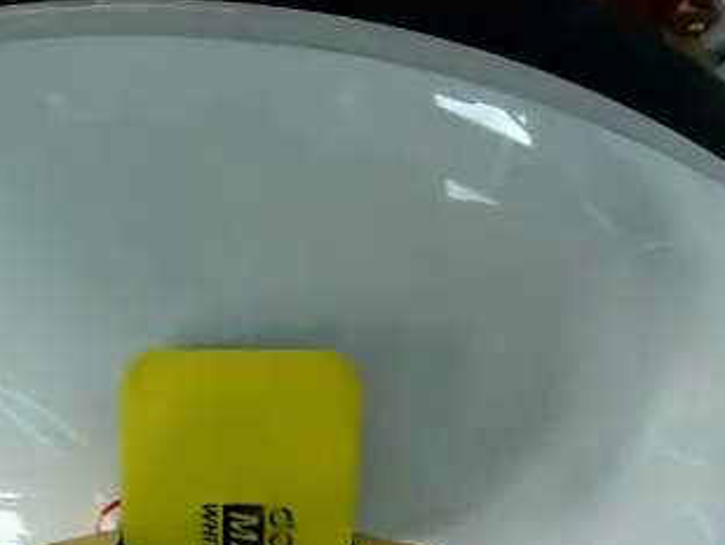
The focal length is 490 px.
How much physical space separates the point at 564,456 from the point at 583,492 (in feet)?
0.058

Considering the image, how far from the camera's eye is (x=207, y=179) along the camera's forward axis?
12.5 centimetres

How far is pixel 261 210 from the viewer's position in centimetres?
12.9

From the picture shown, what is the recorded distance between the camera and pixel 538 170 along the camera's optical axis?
0.532 feet

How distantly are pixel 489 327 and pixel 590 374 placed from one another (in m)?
0.046

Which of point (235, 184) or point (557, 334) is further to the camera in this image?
point (557, 334)

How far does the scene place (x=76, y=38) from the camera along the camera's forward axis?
0.398ft

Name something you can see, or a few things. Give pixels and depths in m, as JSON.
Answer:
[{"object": "yellow eraser", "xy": [240, 459], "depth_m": 0.089}]

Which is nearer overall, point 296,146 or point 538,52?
point 296,146

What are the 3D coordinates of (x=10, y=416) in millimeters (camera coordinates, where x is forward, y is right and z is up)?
(98, -87, -36)

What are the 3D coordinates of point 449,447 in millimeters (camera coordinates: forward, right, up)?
(134, 26, -48)

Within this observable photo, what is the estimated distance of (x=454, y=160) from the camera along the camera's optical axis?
15.1 centimetres

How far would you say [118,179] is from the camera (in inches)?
4.64

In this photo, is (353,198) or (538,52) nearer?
(353,198)

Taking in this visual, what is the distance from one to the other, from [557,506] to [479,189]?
0.105m

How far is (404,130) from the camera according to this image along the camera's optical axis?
5.80 inches

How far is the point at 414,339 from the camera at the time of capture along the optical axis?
136mm

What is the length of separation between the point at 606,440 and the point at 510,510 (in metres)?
0.047
